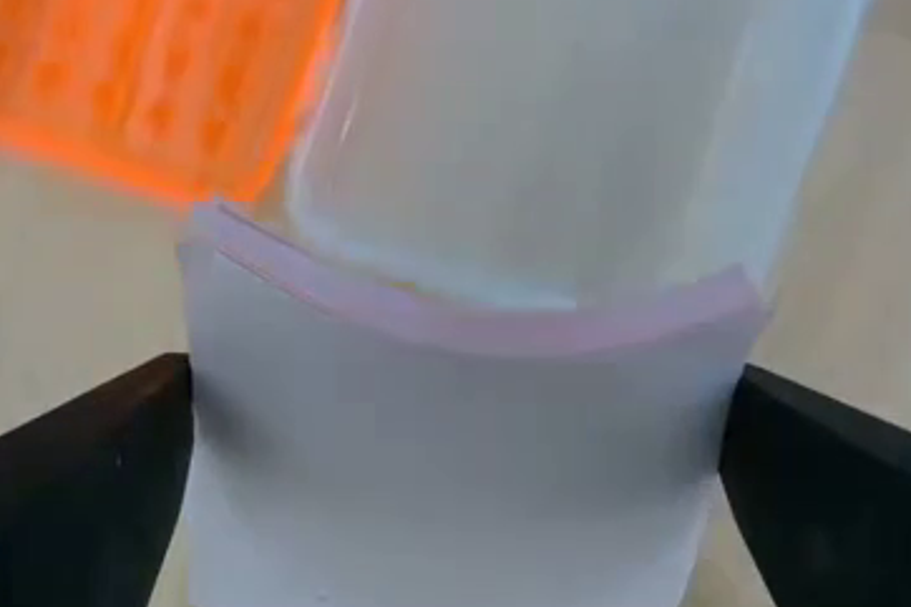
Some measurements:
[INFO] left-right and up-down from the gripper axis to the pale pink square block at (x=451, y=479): 0.002 metres left, 0.004 metres down
